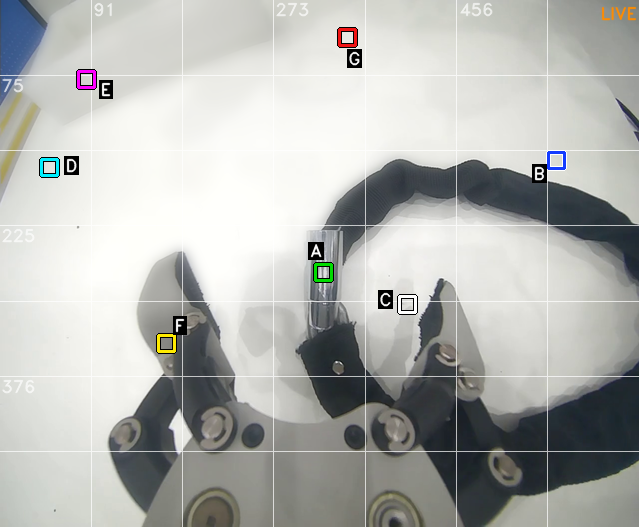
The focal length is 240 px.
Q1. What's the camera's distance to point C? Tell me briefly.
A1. 14.1 centimetres, roughly.

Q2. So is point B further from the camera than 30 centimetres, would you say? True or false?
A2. False

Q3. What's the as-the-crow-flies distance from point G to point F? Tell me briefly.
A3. About 29.0 centimetres, straight-line.

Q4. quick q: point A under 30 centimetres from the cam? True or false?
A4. True

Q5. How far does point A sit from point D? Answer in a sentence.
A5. I get 31.0 centimetres.

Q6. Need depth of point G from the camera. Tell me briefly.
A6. About 21.3 centimetres from the camera.

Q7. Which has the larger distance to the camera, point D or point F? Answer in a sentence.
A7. It's point D.

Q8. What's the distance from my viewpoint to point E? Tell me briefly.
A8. Looks like 21.4 centimetres.

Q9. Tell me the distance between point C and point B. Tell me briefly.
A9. Estimated: 15.0 centimetres.

